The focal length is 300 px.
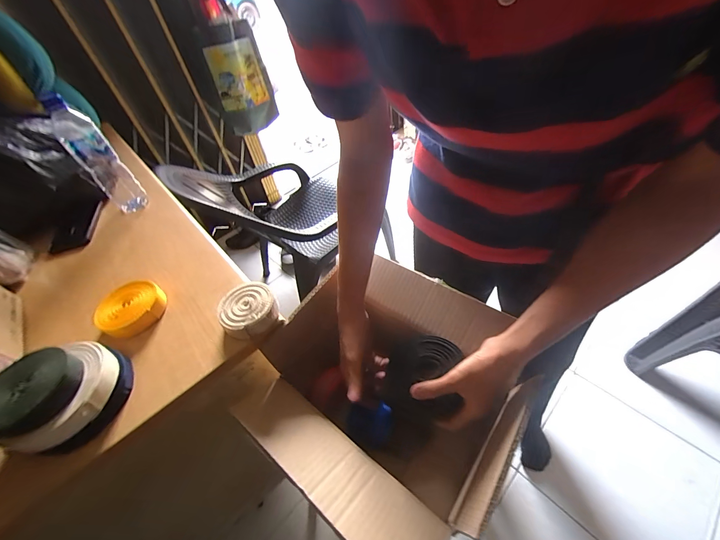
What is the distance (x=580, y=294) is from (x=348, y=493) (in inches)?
12.99

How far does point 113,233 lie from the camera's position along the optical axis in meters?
0.621

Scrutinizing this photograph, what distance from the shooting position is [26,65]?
74.8cm

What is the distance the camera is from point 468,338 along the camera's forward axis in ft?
1.483

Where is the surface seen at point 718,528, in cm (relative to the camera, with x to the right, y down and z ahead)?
(92.3, 66.6, 78.4)

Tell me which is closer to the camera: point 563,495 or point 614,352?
point 563,495

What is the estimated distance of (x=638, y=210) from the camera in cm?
27.5

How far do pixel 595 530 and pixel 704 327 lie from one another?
61.0 cm

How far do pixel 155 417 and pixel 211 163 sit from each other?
153.4cm

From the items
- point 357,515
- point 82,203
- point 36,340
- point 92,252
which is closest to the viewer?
point 357,515

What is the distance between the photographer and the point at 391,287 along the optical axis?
1.702 ft

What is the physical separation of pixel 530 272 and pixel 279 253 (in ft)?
4.115

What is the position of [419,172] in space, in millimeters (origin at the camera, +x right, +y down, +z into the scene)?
(95, -157, 490)

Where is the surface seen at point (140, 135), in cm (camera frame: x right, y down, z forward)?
(-93.7, -57.1, 129.7)

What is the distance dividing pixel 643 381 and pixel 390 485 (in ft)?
3.623

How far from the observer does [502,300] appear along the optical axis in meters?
0.516

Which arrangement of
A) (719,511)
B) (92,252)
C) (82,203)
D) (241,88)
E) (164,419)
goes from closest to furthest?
(164,419), (92,252), (82,203), (719,511), (241,88)

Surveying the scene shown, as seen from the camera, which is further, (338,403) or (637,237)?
(338,403)

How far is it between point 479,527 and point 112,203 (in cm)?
86.6

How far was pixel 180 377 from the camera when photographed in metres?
0.388

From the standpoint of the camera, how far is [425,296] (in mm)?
492

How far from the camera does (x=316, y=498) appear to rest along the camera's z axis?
0.332m
